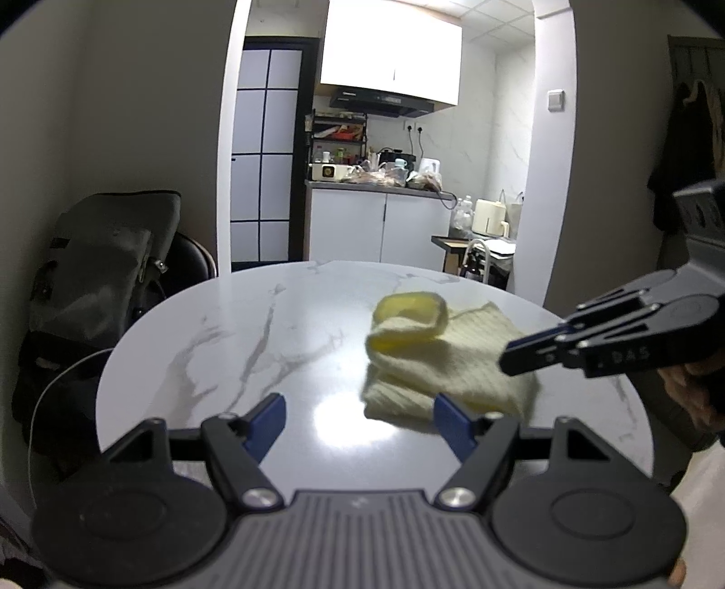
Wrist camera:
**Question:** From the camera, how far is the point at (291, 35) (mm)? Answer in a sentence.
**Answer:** The camera is separated from the point at (291, 35) by 1865 mm.

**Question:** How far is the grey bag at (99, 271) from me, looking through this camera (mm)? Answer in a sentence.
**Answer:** The image puts the grey bag at (99, 271) at a depth of 552 mm.

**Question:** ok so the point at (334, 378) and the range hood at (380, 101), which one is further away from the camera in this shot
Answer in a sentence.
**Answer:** Comparing the point at (334, 378) with the range hood at (380, 101), the object at greater depth is the range hood at (380, 101).

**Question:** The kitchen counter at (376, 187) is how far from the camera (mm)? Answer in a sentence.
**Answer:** The distance between the lens and the kitchen counter at (376, 187) is 2034 mm.

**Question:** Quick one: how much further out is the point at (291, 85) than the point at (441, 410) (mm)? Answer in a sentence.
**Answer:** Relative to the camera, the point at (291, 85) is deeper than the point at (441, 410) by 1953 mm.

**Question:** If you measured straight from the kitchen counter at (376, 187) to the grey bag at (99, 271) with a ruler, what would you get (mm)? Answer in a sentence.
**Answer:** The distance separating the kitchen counter at (376, 187) and the grey bag at (99, 271) is roughly 1785 mm.

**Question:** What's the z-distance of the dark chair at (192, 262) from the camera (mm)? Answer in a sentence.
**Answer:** The camera is separated from the dark chair at (192, 262) by 729 mm.

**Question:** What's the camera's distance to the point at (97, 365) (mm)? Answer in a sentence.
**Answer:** In camera coordinates, the point at (97, 365) has a depth of 503 mm.

